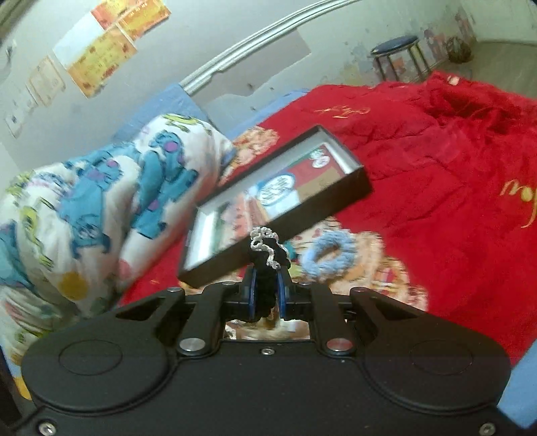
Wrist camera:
> will need to grip the blue scrunchie, how wide is it
(in mm) A rough figure will do. Number only.
60
> Next, the distance between the box at (312, 177) and the blue scrunchie at (340, 239). (in mm) A rough figure will do. Number only.
165
> Say which is nearer to the lens: the box or the blue scrunchie.
blue scrunchie
